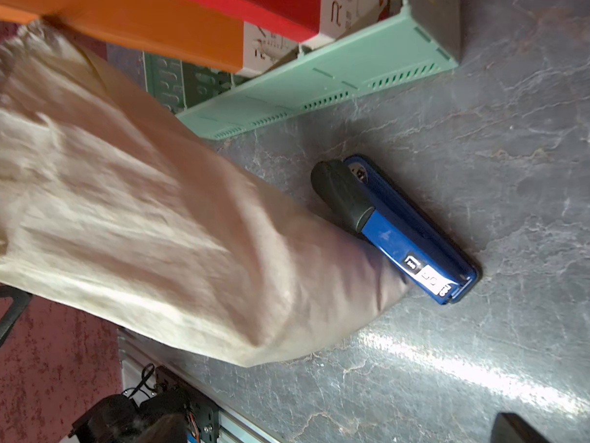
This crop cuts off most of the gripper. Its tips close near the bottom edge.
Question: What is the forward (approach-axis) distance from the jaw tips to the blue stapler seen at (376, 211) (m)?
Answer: 0.174 meters

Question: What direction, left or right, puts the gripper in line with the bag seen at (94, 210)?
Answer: left

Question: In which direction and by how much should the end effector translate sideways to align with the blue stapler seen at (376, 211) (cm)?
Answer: right by 3.1 centimeters

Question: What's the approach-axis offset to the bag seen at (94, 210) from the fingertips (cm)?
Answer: 12.3 centimeters

